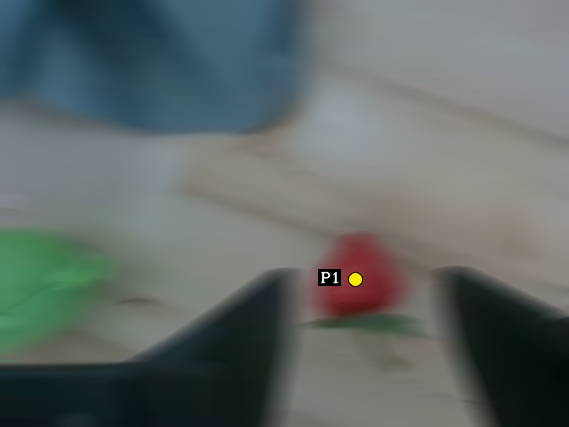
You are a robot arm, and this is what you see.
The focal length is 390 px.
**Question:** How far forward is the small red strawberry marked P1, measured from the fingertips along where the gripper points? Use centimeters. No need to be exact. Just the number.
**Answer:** 3

